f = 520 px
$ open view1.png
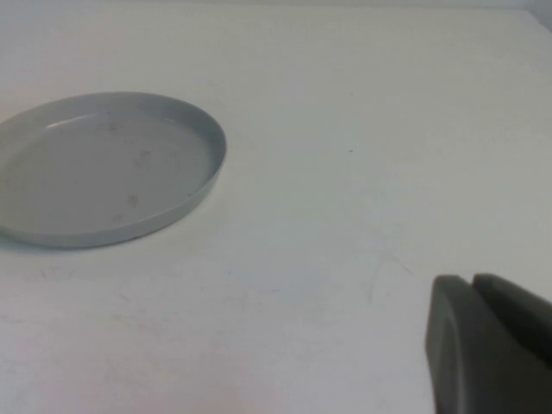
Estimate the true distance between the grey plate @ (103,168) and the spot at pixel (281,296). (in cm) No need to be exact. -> Around 16 cm, point to point.
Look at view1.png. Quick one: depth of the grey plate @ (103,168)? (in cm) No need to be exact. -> Somewhere near 36 cm.
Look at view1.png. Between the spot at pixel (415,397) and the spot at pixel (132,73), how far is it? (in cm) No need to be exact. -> roughly 37 cm
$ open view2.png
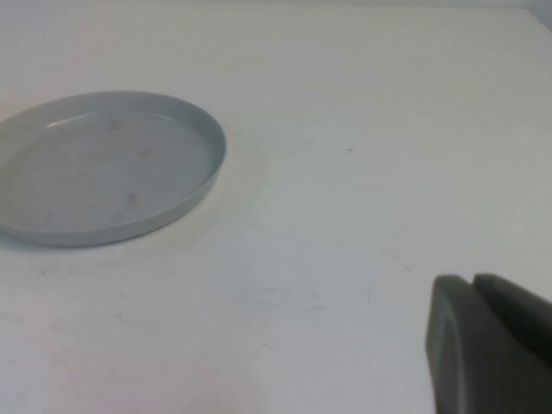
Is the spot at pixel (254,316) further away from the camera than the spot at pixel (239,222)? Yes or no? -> no
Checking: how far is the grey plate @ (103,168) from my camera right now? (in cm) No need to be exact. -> 36 cm, roughly.
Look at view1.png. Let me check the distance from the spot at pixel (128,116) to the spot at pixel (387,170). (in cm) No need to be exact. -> Estimated: 20 cm.
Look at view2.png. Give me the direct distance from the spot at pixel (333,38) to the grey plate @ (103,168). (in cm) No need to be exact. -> roughly 32 cm
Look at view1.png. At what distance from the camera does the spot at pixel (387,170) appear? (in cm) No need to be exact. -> Around 38 cm.
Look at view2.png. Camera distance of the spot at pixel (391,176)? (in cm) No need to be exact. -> Somewhere near 37 cm.
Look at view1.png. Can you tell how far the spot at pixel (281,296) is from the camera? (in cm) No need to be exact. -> 28 cm, roughly.
